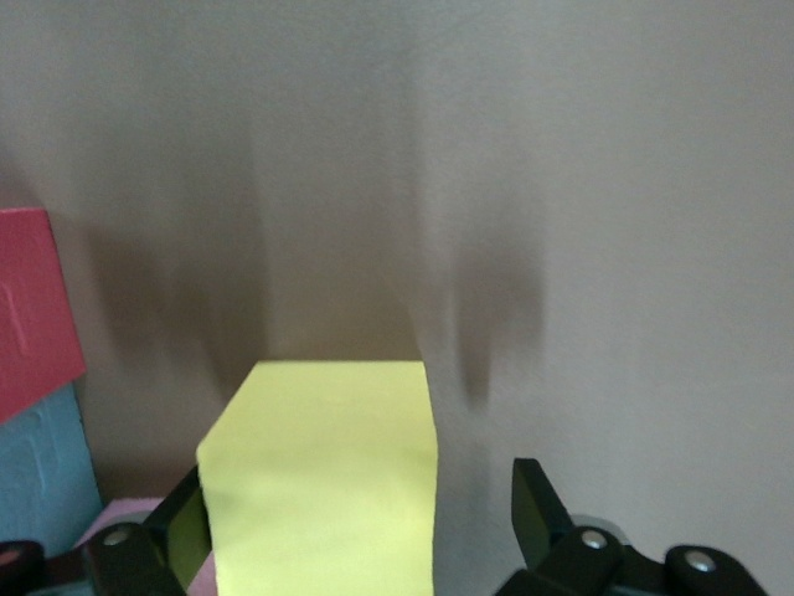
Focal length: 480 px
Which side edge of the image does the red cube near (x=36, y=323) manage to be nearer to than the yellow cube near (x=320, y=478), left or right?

left

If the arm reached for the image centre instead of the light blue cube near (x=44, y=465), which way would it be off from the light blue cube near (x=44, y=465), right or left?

right

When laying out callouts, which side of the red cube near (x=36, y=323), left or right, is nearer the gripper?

right

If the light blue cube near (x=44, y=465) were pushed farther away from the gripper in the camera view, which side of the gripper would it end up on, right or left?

left

